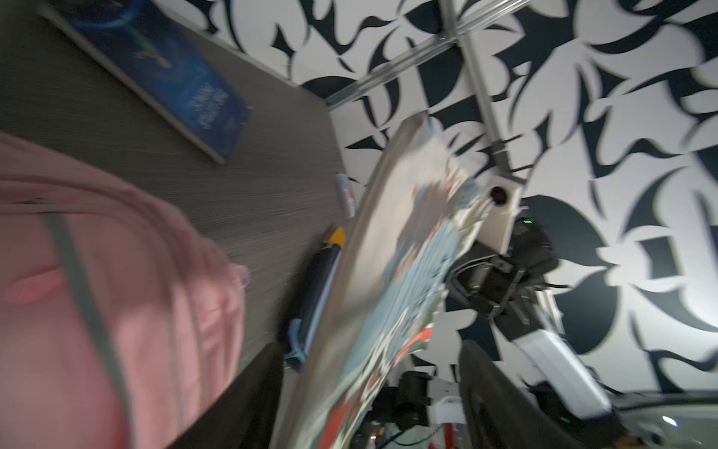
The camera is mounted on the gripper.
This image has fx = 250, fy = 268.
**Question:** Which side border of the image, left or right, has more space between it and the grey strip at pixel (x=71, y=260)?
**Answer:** right

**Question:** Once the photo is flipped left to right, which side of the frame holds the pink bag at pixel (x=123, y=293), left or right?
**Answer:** right

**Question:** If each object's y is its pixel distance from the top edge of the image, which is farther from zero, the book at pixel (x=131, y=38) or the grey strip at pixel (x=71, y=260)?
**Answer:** the grey strip

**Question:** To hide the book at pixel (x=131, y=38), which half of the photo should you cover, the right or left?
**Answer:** left

